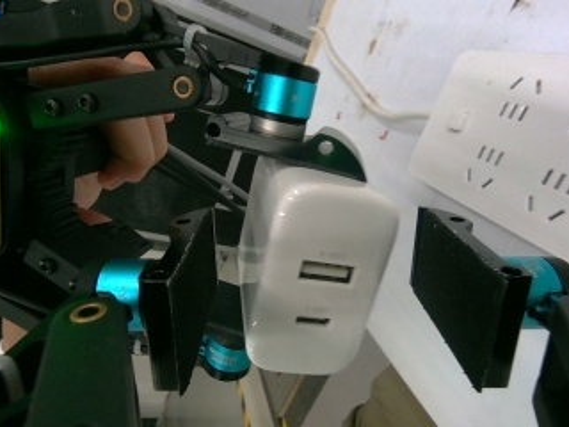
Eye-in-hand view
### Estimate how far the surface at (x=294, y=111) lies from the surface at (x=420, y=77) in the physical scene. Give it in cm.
Estimated: 28.7 centimeters.

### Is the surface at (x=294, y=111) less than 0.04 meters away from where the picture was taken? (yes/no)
no

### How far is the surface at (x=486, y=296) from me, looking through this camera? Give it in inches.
Close to 3.5 inches.

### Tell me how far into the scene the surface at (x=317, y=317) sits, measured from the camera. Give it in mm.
I'd estimate 77 millimeters.

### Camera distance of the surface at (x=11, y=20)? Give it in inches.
It's roughly 3.0 inches from the lens.

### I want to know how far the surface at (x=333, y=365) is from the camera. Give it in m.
0.082 meters or so.

